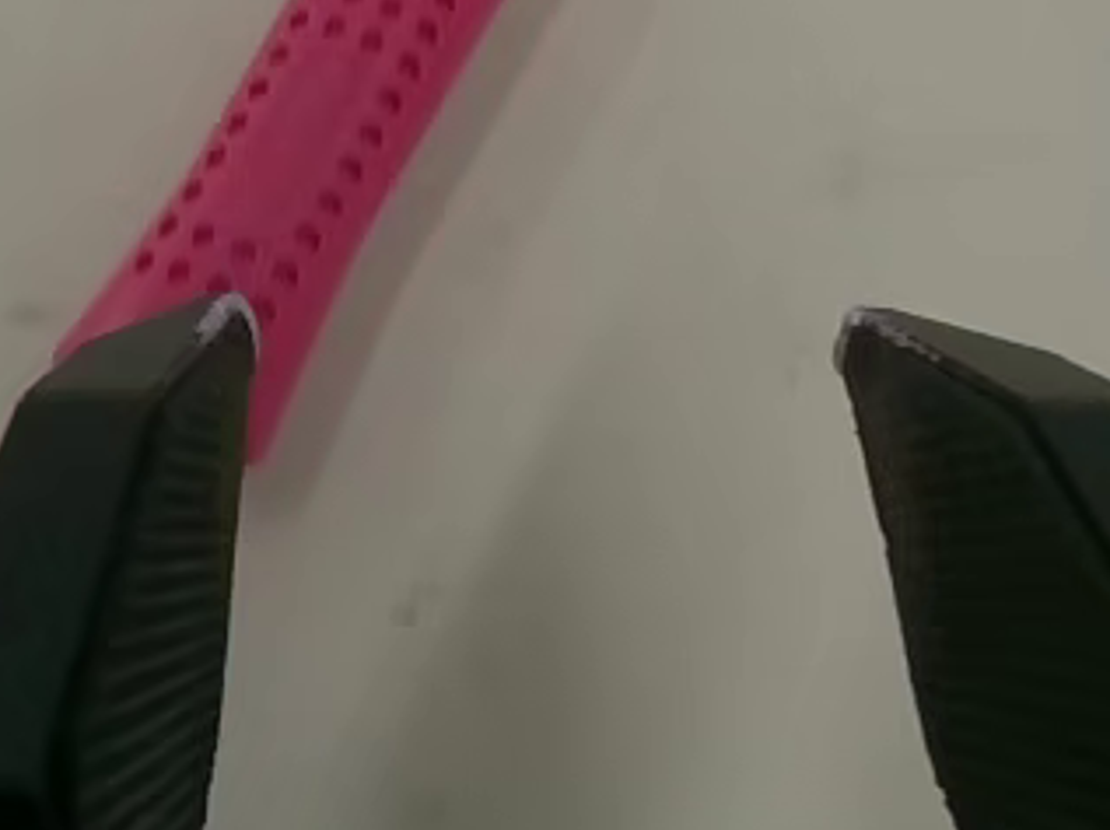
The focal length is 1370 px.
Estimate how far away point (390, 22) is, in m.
0.142
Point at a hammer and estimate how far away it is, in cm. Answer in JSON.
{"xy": [271, 215], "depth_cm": 13.3}
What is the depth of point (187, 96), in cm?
14.3
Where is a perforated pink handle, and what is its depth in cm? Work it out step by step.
Location: (393, 5)
Edge pixels: (278, 19), (436, 108)
Apparent size = sqrt((436 - 278)^2 + (108 - 19)^2) = 181 px
Actual size ≈ 1.9 cm
Depth = focal length * actual size / apparent size = 1370 * 1.9 / 181 = 14.4 cm
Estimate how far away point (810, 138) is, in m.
0.154
